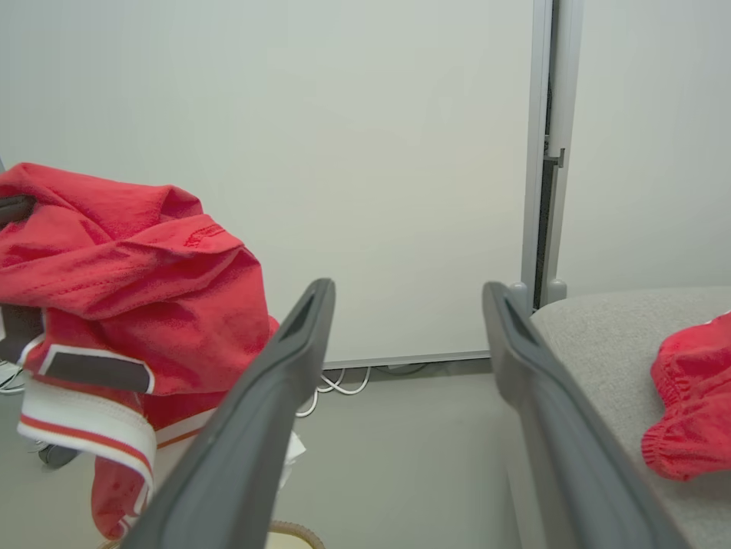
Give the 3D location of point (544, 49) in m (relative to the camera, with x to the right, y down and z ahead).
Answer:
(0.287, -0.365, 0.568)

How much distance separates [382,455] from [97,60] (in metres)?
0.84

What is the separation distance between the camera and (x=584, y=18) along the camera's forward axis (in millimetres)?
542

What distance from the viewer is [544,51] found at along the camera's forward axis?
1.865 feet

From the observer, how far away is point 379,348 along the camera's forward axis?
0.83 m

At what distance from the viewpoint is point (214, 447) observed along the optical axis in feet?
0.21

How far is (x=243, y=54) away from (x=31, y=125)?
1.351 feet

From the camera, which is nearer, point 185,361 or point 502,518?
point 185,361

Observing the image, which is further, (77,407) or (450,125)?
(450,125)

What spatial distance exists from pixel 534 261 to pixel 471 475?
41.6 centimetres

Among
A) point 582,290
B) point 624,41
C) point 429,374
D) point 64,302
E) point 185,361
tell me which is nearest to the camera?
point 64,302

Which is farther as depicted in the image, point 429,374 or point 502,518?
point 429,374

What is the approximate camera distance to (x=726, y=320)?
0.940ft

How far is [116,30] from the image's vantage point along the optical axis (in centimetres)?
62.5

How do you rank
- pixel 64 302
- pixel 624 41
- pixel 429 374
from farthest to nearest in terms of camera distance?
pixel 429 374 > pixel 624 41 > pixel 64 302

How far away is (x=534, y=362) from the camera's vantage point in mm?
73

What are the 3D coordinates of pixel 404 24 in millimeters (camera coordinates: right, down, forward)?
(60, -391, 577)

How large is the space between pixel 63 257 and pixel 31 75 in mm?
744

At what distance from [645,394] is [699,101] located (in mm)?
596

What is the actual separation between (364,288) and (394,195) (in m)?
0.20

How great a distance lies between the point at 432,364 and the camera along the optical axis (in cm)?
91.5

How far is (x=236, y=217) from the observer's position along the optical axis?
2.415 ft

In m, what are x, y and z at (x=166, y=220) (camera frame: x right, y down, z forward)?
(-0.102, -0.028, 0.204)
